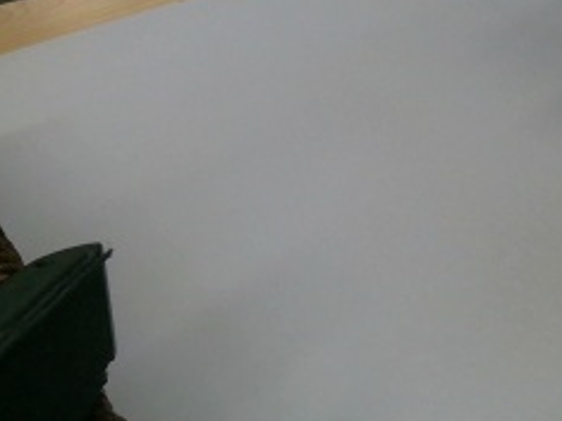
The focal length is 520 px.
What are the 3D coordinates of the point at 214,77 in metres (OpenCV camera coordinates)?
(-0.046, -0.091, 0.363)

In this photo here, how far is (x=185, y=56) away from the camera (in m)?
0.376

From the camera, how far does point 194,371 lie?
0.225 meters

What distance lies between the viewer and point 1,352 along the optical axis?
2.40 inches

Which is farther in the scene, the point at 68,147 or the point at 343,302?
the point at 68,147

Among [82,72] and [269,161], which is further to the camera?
[82,72]

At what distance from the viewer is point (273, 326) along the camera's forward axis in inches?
9.56

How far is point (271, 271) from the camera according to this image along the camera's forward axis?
263 millimetres

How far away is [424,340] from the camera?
0.246 meters

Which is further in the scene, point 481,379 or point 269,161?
point 269,161

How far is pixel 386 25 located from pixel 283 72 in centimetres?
11.8

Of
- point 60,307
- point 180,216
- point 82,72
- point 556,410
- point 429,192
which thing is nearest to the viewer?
point 60,307

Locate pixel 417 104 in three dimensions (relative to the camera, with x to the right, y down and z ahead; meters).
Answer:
(0.097, -0.075, 0.368)

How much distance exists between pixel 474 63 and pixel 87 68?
28.9cm

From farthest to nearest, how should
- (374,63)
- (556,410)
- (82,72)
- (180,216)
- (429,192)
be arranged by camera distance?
(374,63), (82,72), (429,192), (180,216), (556,410)

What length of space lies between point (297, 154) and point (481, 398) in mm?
171

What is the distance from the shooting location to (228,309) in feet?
0.808

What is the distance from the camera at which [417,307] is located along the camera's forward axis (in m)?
0.258

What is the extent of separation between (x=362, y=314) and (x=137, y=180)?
14.4 cm

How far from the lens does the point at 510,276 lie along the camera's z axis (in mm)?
276

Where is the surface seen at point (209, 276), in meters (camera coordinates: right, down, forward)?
(-0.035, 0.033, 0.258)

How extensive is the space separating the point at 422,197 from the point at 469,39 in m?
0.198

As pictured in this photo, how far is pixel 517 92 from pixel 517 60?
44mm
